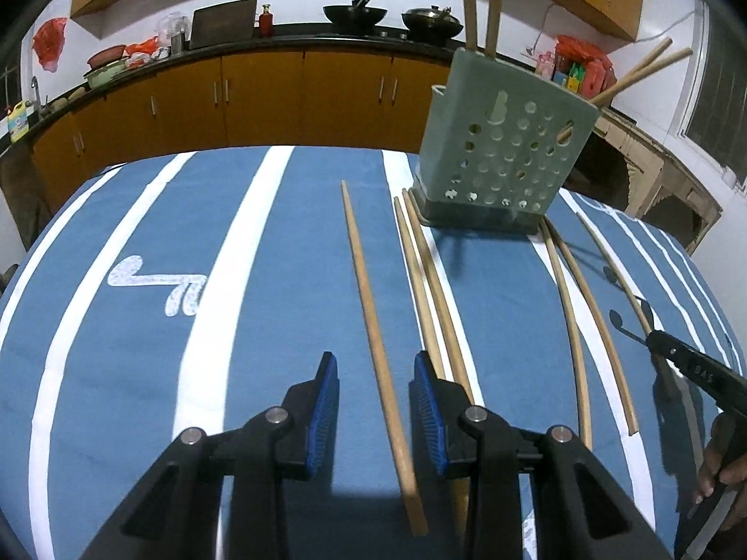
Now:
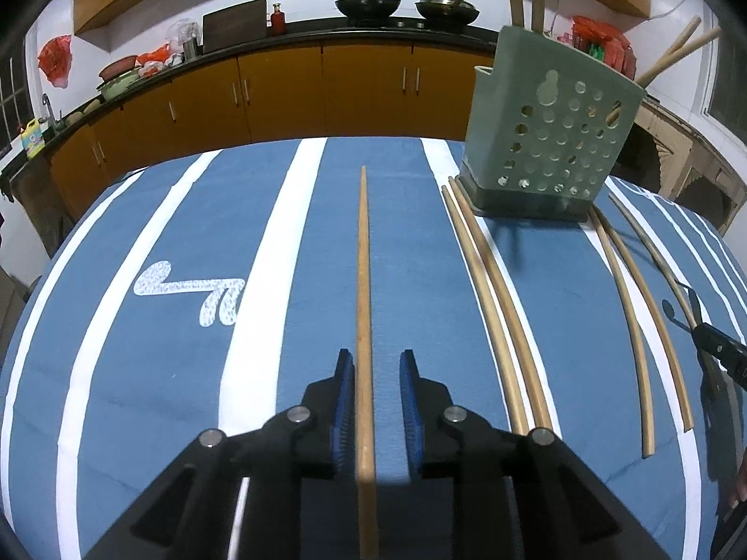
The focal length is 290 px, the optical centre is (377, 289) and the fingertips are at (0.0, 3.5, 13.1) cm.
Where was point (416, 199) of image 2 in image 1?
[369, 208]
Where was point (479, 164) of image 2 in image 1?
[428, 177]
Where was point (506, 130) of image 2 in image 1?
[453, 147]
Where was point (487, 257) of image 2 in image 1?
[427, 264]
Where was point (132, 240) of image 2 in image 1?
[107, 234]
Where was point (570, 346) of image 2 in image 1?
[503, 349]
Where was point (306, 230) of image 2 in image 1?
[265, 233]
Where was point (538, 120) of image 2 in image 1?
[486, 137]
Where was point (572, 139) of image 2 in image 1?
[520, 156]
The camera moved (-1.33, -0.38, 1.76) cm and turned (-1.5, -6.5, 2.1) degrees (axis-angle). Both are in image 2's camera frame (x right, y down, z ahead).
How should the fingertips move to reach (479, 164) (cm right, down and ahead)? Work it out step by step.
Match in image 1: (428, 177)
Lens distortion: too large to triangulate
Depth by eye ≈ 19.0 cm
Right of the camera ≈ 7.5 cm
Down from the camera ≈ -9.2 cm
Offset = (right, down, depth) − fingertips = (7.5, -9.2, 19.0) − (0.0, 3.5, 13.1) = (7.5, -12.7, 5.9) cm
Between the fingers? no
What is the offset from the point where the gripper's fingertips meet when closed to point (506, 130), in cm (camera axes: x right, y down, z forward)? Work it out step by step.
Match in image 1: (453, 147)
Lens distortion: too large to triangulate
Depth by eye ≈ 15.4 cm
Right of the camera ≈ 8.4 cm
Down from the camera ≈ -10.3 cm
Offset = (right, down, depth) − fingertips = (8.4, -10.3, 15.4) − (0.0, 3.5, 13.1) = (8.4, -13.8, 2.3) cm
Between the fingers? no
